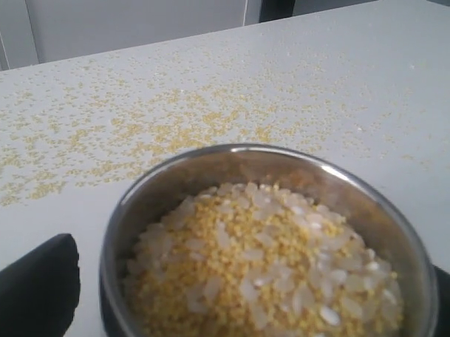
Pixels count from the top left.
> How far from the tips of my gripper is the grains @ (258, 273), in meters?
0.044
